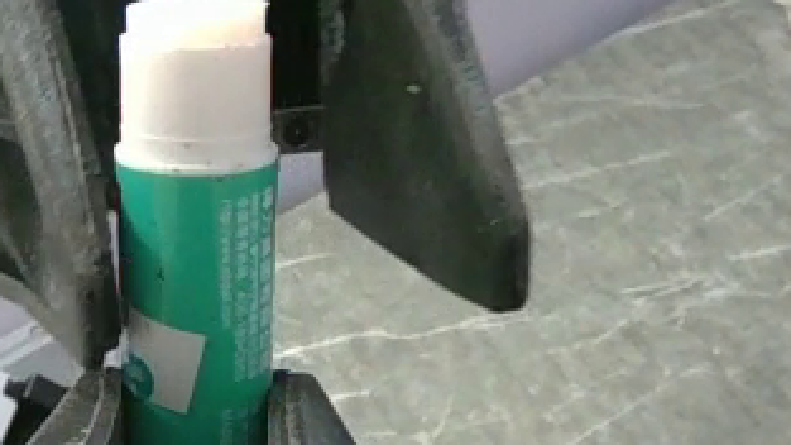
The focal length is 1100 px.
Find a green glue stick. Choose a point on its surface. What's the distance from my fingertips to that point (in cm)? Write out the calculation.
Where the fingertips would meet: at (212, 396), depth ≈ 14.9 cm
Green glue stick: at (193, 54), depth ≈ 12.1 cm
Ahead = object depth - fingertip depth = 12.1 - 14.9 = -2.8 cm
Right of the fingertips ≈ -0.1 cm
Down from the fingertips ≈ -4.1 cm
Distance = √(ahead² + right² + down²) = √((-2.8)² + (-0.1)² + (-4.1)²) = 5.0 cm
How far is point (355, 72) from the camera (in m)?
0.179
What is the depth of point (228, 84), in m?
0.122
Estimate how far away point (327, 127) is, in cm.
19.5
